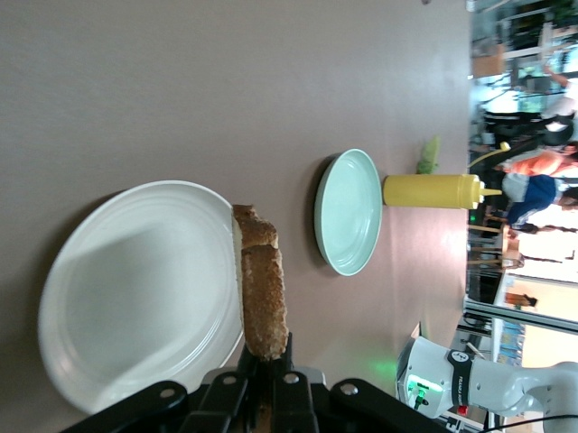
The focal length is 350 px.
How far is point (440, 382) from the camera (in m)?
0.820
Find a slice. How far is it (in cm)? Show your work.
Position in the image: (262, 292)
Edge pixels: (241, 284), (282, 280)
Size in pixels = √((282 - 241)² + (284 - 280)²) = 41 px
True size ≈ 1.7 cm
Distance = focal length · true size / size in pixels = 350 · 1.7 / 41 = 14.5 cm
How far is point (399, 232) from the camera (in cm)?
79.0
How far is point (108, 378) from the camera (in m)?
0.271
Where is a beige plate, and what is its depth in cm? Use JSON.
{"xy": [136, 298], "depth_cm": 28.2}
